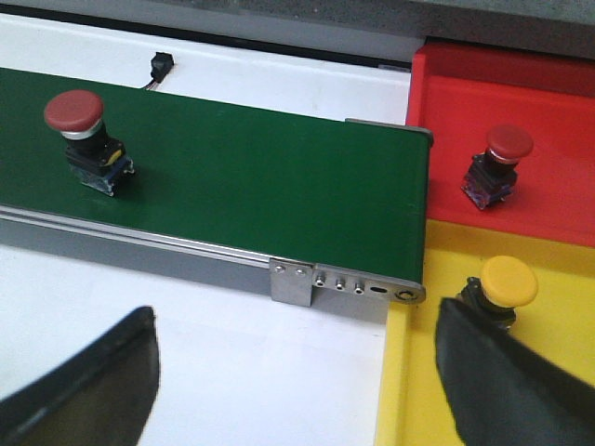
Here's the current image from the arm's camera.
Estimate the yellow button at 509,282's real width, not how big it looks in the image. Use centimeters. Approximately 3.7 cm.
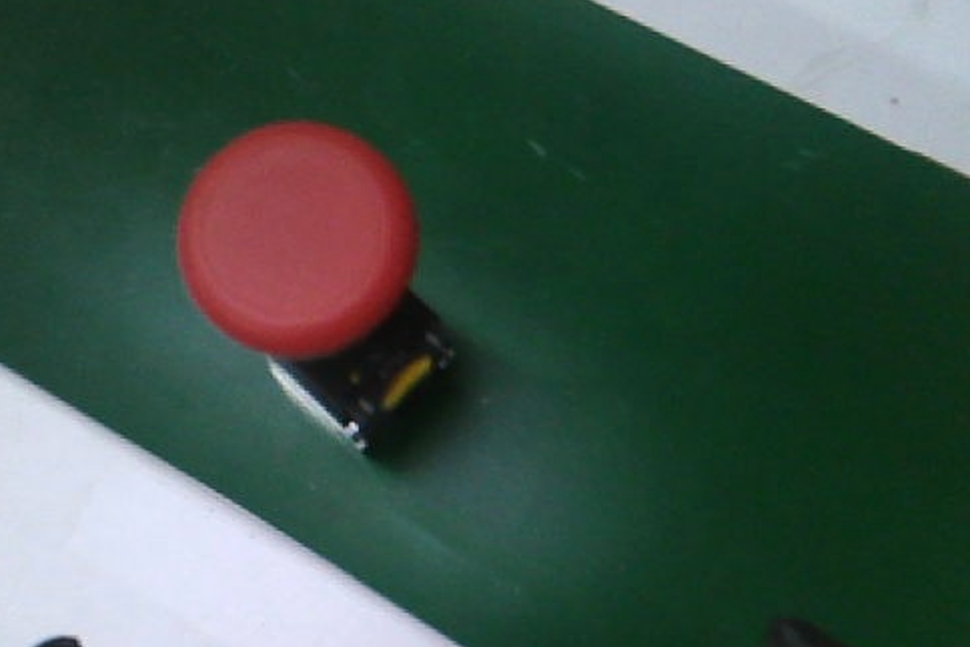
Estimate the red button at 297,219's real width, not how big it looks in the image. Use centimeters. Approximately 3.9 cm.
